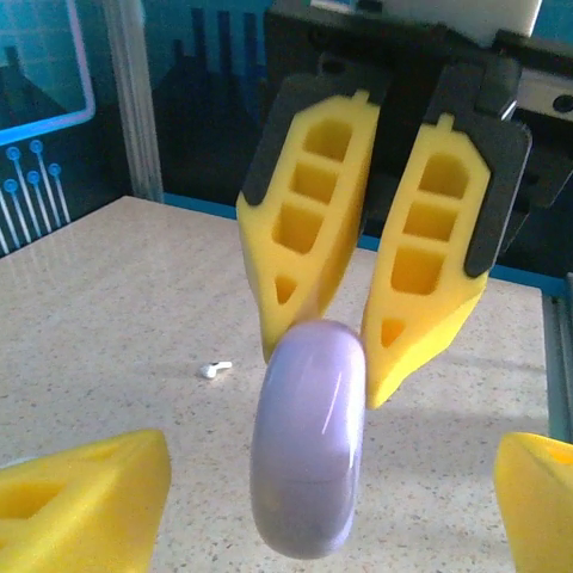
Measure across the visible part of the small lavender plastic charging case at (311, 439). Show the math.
Real span ~ 1.9 cm
Endpoints: (254, 432), (361, 445)
Span in the image = sqrt((361 - 254)**2 + (445 - 432)**2) = 108 px
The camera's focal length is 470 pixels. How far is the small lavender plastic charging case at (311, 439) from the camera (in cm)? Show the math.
Distance = focal length * real span / span in the image = 470 * 1.9 / 108 = 8.3 cm
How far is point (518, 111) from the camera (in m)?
0.135
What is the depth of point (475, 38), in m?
0.130
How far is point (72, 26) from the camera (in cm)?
65.3
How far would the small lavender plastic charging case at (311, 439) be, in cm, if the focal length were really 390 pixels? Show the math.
Distance = focal length * real span / span in the image = 390 * 1.9 / 108 = 6.9 cm
